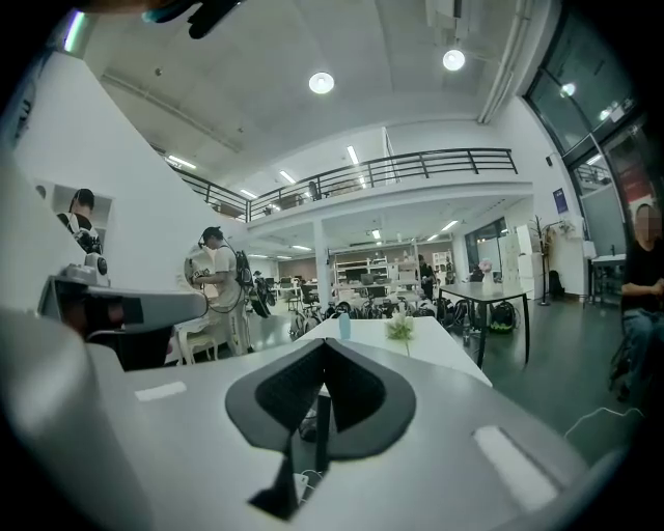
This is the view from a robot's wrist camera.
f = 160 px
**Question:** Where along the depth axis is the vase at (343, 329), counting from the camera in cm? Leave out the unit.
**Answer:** 69

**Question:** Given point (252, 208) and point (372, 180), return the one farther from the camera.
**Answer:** point (252, 208)

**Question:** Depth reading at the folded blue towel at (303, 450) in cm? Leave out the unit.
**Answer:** not in frame

